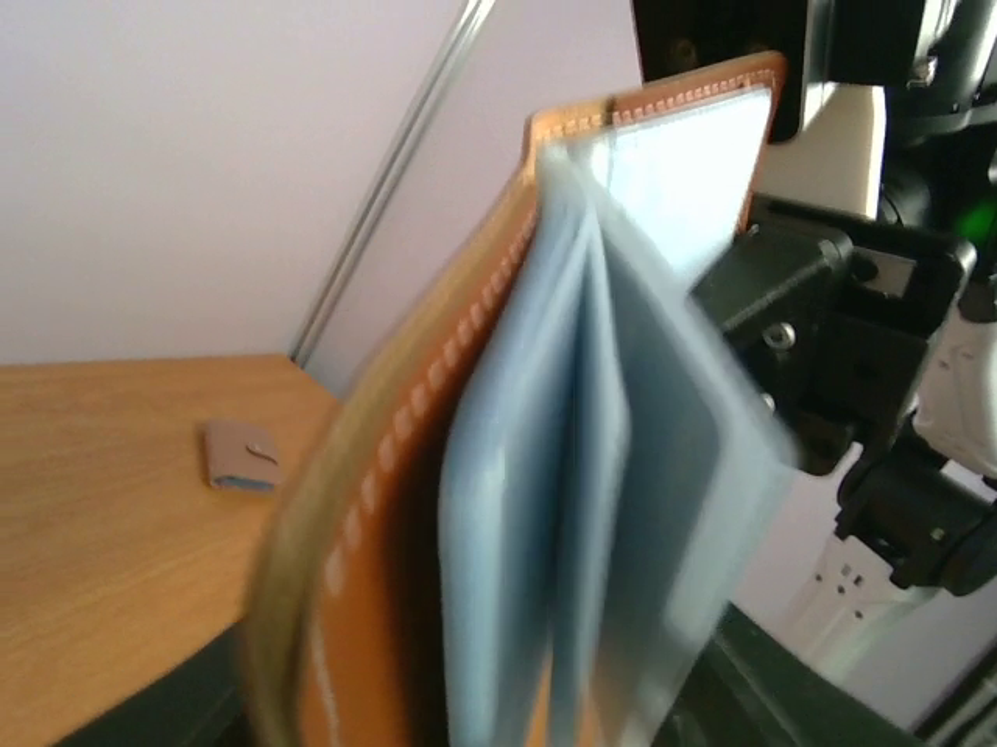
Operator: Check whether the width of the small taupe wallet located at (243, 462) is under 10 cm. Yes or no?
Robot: Yes
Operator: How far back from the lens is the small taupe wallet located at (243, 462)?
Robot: 67.7 cm
